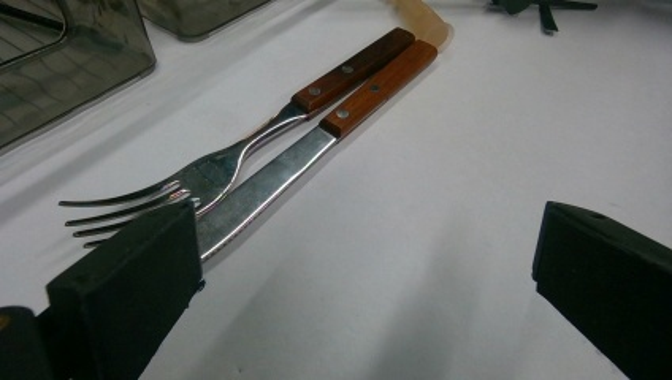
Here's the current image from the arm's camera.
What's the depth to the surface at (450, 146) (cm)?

around 17.0 cm

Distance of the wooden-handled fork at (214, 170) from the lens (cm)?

around 14.4 cm

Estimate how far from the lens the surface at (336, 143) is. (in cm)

around 16.2 cm

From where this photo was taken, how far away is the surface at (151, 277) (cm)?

around 6.8 cm

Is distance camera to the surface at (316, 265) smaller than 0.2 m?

yes

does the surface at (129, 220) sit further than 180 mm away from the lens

no

